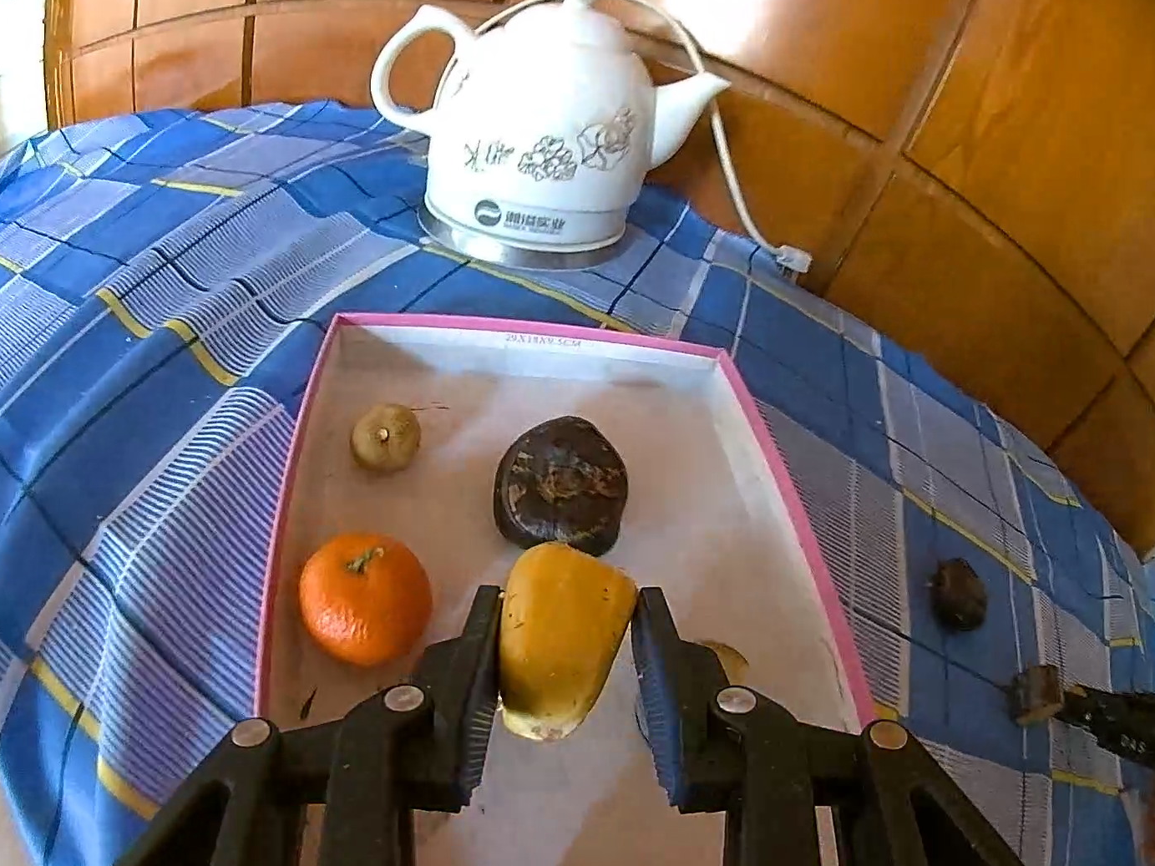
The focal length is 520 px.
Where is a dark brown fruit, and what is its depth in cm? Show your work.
Location: (562, 486)
Opposite edges: (495, 477), (628, 491)
Span in the image = √((628 − 495)² + (491 − 477)²) = 134 px
Actual span ≈ 4.6 cm
Depth = focal length × actual span ÷ span in the image = 520 × 4.6 ÷ 134 = 17.9 cm
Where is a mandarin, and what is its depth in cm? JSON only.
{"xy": [365, 597], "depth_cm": 12.5}
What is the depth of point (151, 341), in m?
0.178
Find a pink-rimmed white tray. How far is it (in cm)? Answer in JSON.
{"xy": [521, 330], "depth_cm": 22.2}
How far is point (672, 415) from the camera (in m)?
0.247
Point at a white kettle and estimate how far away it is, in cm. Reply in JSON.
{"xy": [541, 134], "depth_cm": 24.4}
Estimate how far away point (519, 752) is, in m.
0.139
